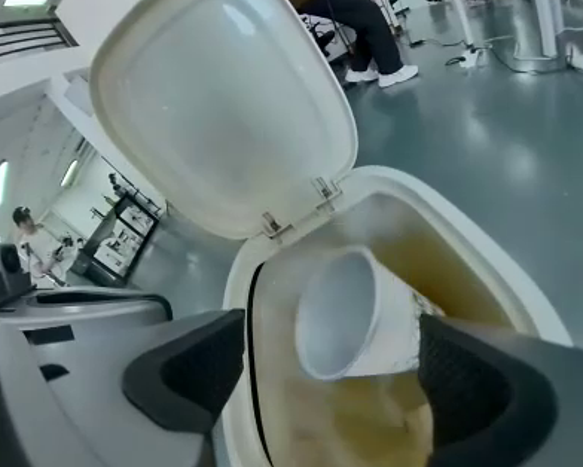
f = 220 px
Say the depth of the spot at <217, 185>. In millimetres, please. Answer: 217 millimeters
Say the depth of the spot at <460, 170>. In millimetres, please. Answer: 561 millimeters
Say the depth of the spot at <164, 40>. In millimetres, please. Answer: 138 millimeters
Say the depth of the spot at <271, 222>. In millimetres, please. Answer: 234 millimeters
